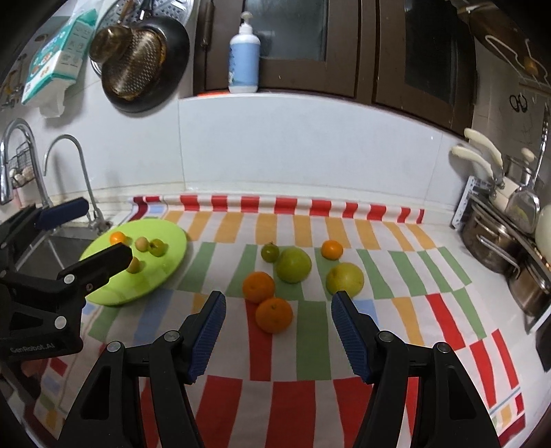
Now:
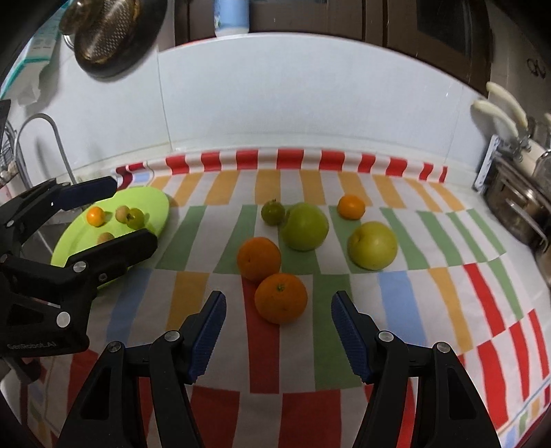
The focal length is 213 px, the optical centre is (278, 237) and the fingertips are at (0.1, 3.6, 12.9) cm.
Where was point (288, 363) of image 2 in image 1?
[277, 361]
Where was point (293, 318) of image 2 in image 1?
[282, 328]
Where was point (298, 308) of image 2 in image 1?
[286, 322]
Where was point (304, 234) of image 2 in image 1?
[292, 270]
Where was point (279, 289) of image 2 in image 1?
[273, 307]
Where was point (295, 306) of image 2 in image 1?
[284, 320]
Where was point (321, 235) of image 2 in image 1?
[305, 271]
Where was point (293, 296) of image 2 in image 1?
[283, 313]
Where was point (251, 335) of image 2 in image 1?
[252, 340]
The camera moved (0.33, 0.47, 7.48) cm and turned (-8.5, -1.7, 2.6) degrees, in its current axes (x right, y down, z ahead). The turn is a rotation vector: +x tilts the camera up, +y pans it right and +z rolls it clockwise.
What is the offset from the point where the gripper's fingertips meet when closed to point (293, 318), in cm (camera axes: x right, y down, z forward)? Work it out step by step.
Same point in image 1: (282, 328)
Lens distortion: too large to triangulate
Depth ≈ 15.4 cm
Right of the camera ≈ 1.1 cm
Down from the camera ≈ 6.2 cm
Offset = (right, down, depth) - fingertips = (1.1, 6.2, 15.4) - (0.1, 3.6, 12.9) = (1.0, 2.6, 2.5) cm
Between the fingers? no
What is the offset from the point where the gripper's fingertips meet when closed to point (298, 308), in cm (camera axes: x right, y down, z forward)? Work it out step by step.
Same point in image 1: (286, 322)
Lens distortion: too large to triangulate
Depth ≈ 15.3 cm
Right of the camera ≈ 1.5 cm
Down from the camera ≈ 5.4 cm
Offset = (right, down, depth) - fingertips = (1.5, 5.4, 15.3) - (0.1, 3.6, 12.9) = (1.4, 1.8, 2.4) cm
Between the fingers? no
